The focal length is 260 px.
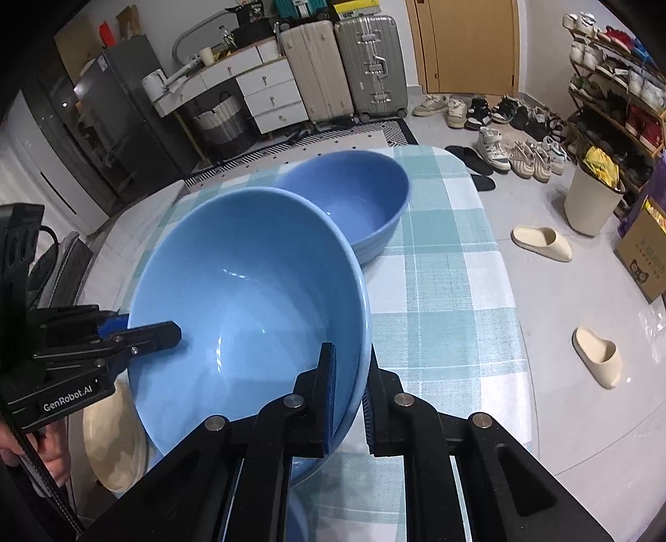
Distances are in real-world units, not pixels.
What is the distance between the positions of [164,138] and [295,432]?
7.159 feet

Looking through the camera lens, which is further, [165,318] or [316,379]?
[165,318]

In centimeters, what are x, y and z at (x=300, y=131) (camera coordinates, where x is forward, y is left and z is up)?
(146.8, 29.5, 105.9)

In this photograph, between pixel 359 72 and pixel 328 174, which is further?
pixel 359 72

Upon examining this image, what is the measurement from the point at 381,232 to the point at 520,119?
1769mm

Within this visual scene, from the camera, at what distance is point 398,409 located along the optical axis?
7.5 centimetres

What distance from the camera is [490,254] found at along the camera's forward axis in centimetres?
27.7

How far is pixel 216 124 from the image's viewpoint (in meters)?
1.314

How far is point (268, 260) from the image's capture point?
17.6 centimetres

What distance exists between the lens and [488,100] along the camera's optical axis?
1.370 metres

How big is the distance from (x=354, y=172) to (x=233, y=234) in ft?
0.673

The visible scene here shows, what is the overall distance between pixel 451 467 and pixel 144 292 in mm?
199

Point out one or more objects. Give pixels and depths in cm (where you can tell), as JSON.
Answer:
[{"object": "cream plate", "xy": [112, 437]}, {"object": "darker blue bowl", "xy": [358, 196], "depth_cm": 32.4}, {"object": "teal-and-white checked tablecloth", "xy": [449, 292], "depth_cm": 26.8}]

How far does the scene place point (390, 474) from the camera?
0.623 feet

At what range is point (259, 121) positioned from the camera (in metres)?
1.376

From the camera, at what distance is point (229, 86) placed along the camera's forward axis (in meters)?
1.367

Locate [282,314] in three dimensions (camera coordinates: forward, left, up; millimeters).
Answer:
(184, 45, -19)

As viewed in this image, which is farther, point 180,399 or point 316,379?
point 180,399
